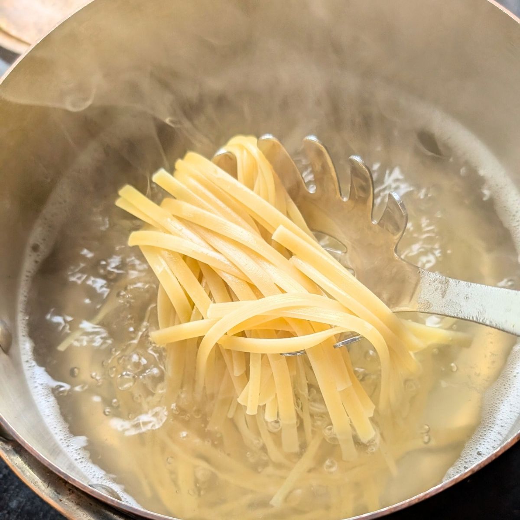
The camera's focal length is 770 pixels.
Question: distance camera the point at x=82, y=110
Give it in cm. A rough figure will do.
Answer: ~33 centimeters

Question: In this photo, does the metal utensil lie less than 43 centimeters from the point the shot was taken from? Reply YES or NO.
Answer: YES

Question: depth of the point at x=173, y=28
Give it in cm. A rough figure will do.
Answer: ~33 centimeters

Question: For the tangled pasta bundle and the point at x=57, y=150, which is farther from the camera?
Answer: the point at x=57, y=150

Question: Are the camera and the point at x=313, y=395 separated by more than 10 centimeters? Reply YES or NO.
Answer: YES

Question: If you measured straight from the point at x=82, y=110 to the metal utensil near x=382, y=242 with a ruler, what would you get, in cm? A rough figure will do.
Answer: ~14 centimeters

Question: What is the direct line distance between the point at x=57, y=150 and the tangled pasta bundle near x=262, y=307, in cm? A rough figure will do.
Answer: ~12 centimeters

